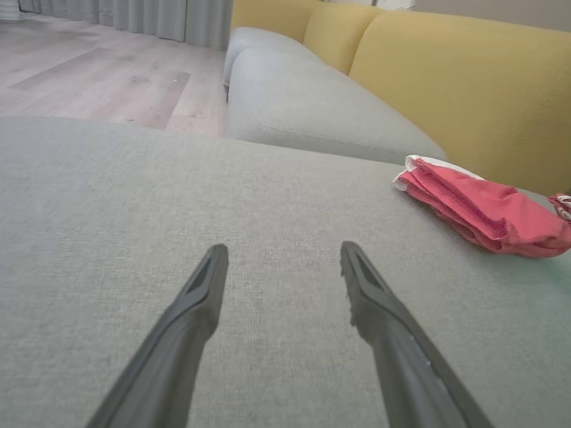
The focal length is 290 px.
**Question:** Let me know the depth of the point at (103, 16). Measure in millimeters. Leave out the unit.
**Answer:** 3030

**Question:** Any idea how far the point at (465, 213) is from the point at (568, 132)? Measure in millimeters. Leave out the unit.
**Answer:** 616

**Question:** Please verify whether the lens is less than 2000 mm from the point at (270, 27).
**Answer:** no

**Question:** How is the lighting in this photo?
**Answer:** Soft and even.

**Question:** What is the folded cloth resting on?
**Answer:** The folded cloth is resting on the grey seat of the sofa.

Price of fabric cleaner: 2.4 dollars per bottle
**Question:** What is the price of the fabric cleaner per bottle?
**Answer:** 2.4 dollars

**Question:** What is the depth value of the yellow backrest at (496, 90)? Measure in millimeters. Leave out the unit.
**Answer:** 731

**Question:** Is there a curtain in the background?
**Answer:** Yes, there is.

